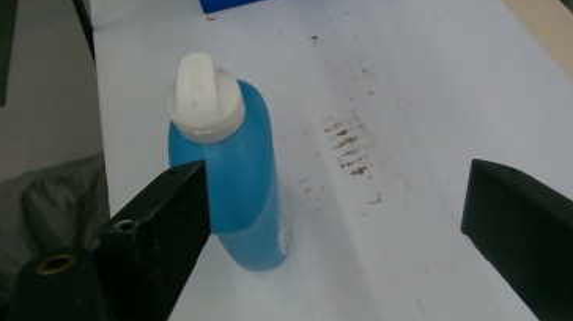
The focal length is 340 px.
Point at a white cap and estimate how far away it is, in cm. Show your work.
Location: (203, 99)
Endpoints: (178, 75), (235, 131)
Size in pixels = sqrt((235 - 178)^2 + (131 - 75)^2) = 80 px
Actual size ≈ 3.3 cm
Distance = focal length * actual size / size in pixels = 340 * 3.3 / 80 = 14.0 cm
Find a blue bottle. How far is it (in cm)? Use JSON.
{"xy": [221, 134], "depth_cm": 14.9}
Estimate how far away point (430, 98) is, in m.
0.37
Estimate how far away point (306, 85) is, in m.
0.38
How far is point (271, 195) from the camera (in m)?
0.18
